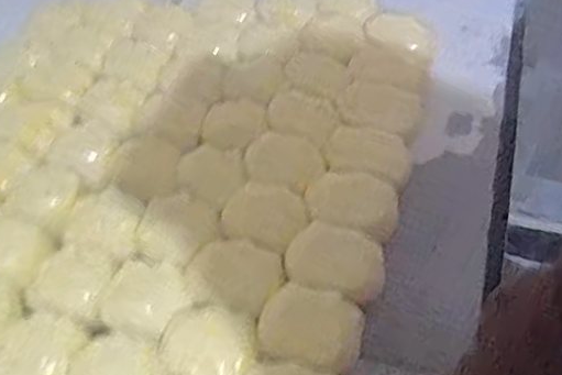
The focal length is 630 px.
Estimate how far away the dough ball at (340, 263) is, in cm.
43.4
